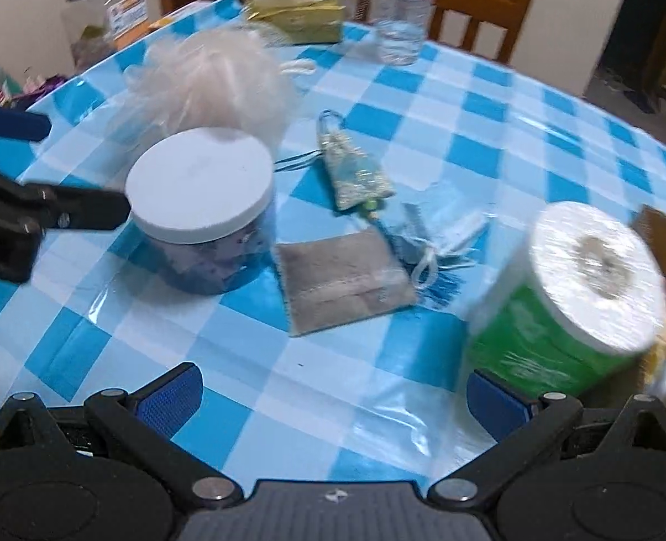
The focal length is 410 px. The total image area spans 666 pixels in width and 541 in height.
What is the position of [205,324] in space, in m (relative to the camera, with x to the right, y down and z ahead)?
(-0.085, 0.036, 0.264)

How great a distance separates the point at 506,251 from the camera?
0.322 metres

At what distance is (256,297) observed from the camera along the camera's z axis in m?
0.280

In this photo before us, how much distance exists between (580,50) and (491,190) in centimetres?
188.9

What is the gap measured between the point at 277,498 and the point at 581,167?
0.491 metres

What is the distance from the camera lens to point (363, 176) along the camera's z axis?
0.326m

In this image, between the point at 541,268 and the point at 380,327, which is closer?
the point at 541,268

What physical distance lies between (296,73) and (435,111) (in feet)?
0.586

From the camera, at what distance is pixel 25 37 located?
30.45 inches

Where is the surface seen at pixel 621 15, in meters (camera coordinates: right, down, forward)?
(2.490, -2.230, 2.384)

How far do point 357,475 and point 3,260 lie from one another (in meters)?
0.205

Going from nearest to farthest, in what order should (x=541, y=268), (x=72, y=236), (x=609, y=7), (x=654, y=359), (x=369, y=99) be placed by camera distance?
(x=541, y=268)
(x=654, y=359)
(x=72, y=236)
(x=369, y=99)
(x=609, y=7)

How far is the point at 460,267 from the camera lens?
1.004ft

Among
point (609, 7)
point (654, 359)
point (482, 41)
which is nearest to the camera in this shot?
point (654, 359)

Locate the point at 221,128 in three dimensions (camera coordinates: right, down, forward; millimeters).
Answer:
(-80, -101, 275)

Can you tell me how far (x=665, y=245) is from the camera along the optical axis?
26.9 cm

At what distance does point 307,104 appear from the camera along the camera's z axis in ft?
1.380

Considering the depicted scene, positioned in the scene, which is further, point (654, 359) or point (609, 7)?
point (609, 7)

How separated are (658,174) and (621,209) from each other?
0.162m

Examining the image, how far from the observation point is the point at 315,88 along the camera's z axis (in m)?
0.444

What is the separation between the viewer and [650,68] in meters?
2.500

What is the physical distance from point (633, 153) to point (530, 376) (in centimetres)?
45.6

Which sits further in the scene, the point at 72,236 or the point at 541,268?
the point at 72,236
